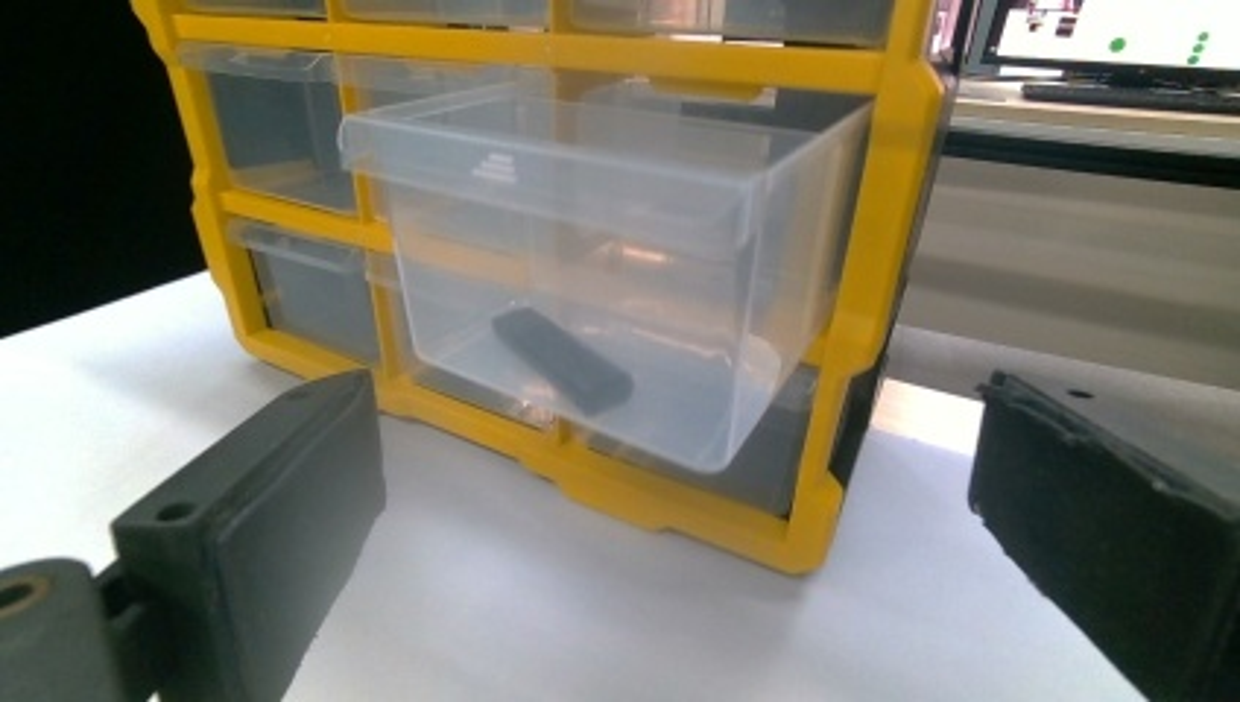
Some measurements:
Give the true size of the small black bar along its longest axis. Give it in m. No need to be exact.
0.05 m
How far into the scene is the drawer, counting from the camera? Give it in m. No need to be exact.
0.17 m
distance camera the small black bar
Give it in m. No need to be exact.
0.19 m
